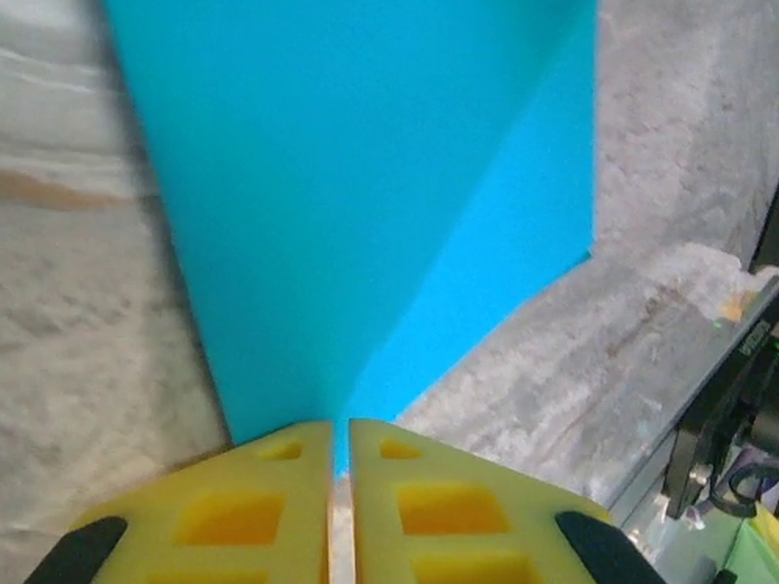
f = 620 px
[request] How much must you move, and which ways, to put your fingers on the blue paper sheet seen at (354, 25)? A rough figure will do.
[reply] right: 2mm; up: 61mm; forward: 10mm
